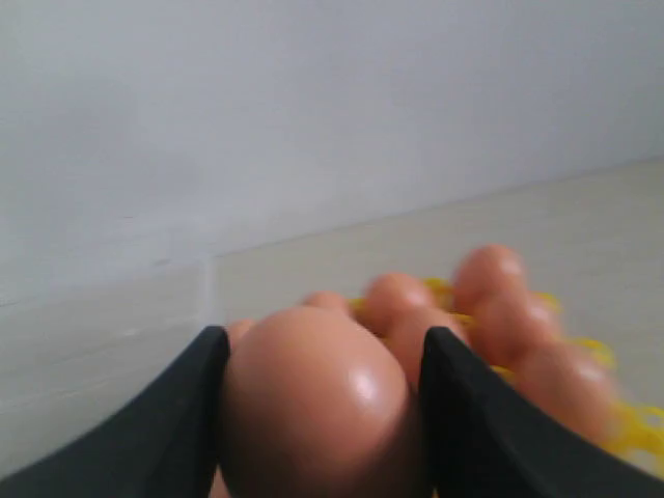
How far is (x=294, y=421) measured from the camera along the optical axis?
3.43 inches

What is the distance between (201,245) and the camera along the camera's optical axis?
1.728 feet

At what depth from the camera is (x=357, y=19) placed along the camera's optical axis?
42.8 centimetres

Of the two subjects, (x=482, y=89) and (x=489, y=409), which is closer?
(x=489, y=409)

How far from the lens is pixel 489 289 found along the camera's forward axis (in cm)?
28.5

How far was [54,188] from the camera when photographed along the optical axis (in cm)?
48.7

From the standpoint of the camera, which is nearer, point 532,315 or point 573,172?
point 532,315

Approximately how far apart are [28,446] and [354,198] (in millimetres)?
332

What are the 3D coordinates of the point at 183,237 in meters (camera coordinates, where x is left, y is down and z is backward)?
(0.150, 0.010, -0.521)

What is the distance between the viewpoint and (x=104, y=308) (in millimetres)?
487

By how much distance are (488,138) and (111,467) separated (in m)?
0.477

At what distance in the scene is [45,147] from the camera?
469 millimetres

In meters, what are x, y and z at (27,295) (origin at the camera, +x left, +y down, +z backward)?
(0.317, 0.071, -0.540)

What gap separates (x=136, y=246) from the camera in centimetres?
52.2

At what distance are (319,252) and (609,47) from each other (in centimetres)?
31.9

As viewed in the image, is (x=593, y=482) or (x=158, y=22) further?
(x=158, y=22)

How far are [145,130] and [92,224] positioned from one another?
0.381 ft

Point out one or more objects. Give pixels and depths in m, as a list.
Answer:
- brown egg (309, 416): 0.087 m
